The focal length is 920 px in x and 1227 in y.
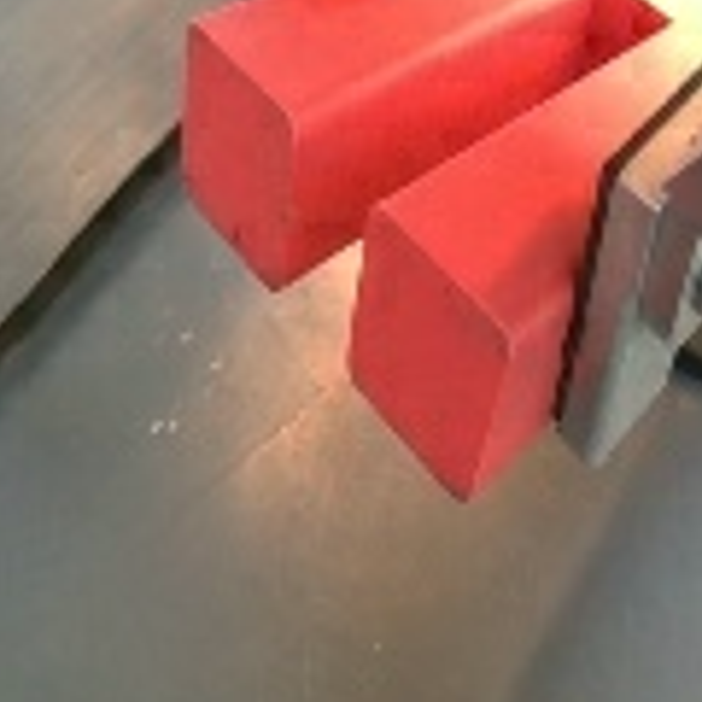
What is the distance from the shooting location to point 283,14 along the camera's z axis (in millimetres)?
146

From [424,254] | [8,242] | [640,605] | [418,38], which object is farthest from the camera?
[8,242]

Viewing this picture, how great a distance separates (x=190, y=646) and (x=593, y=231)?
0.477 feet

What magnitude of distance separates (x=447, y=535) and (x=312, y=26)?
0.402ft

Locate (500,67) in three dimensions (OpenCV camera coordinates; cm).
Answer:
(2.7, -3.8, 16.4)

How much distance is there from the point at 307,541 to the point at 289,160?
12.0cm

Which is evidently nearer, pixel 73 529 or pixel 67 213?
pixel 73 529

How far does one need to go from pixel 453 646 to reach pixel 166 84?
16.9 cm

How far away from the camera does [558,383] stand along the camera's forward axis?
12.9cm

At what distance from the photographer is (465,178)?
0.429 ft

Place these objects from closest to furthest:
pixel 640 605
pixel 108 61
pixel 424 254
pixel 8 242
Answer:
pixel 424 254 < pixel 640 605 < pixel 8 242 < pixel 108 61

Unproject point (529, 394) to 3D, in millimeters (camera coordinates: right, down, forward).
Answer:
(24, 4, 122)

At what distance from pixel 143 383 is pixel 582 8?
0.148 m

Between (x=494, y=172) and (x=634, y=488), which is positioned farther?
(x=634, y=488)

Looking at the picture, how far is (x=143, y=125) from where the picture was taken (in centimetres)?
29.9

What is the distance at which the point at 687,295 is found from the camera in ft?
0.360

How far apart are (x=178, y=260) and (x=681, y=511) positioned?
16.0cm

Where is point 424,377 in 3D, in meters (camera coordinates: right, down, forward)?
(0.010, 0.003, 0.124)

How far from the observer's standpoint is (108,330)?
0.909 ft

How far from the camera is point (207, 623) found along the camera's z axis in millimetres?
228

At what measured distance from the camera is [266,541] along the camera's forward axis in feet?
0.784

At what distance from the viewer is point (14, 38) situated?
28.0cm

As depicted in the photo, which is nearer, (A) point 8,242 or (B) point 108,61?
(A) point 8,242
